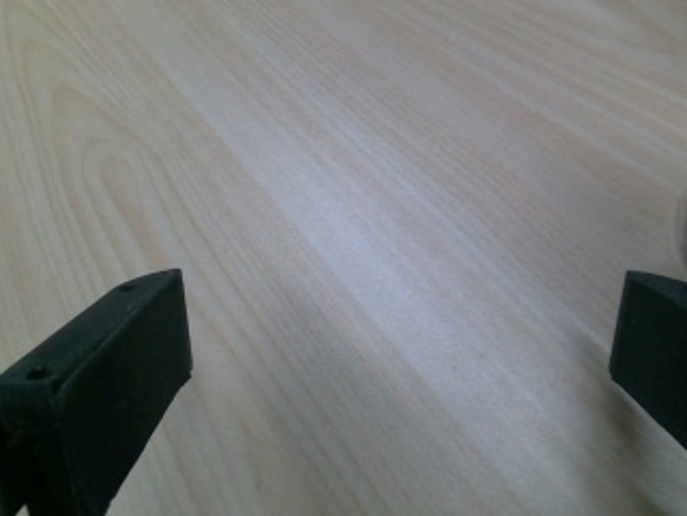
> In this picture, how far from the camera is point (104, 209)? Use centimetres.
15.0
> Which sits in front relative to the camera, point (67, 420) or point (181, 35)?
point (67, 420)
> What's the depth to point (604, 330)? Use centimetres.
10.7
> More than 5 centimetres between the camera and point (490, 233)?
yes
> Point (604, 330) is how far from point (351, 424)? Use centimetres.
6.3
